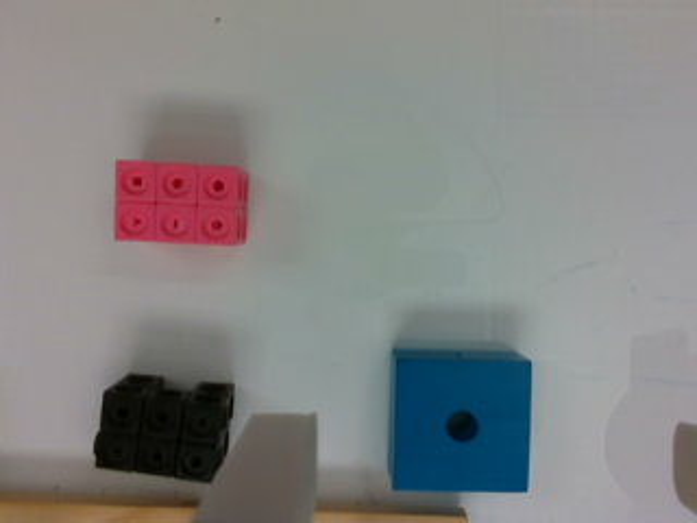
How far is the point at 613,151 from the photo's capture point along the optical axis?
0.37m

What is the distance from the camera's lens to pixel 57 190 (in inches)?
14.38

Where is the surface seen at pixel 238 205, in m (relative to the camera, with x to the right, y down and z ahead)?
(-0.056, -0.027, 0.337)

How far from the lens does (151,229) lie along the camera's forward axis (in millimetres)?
331

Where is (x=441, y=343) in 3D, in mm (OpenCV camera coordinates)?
(51, 47, 374)

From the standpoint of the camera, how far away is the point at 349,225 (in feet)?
1.21

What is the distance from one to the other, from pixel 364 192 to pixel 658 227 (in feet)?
0.54

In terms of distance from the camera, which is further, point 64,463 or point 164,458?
point 64,463

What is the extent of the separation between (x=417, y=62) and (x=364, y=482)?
0.23 meters

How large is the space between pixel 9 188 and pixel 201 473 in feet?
0.61

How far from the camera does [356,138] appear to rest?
1.201 ft

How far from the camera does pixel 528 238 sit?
0.37 metres

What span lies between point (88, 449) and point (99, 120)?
181 millimetres

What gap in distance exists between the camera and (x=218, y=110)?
14.33 inches

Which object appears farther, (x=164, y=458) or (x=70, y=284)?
(x=70, y=284)

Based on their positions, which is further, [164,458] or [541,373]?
[541,373]

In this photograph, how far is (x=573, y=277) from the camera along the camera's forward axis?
37.3cm

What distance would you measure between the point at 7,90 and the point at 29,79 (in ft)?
0.04

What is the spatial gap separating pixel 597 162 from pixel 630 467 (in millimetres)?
172

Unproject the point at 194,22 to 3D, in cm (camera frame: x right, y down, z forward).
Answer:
(-8.3, -12.7, 36.1)

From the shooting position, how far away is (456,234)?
37.0 cm
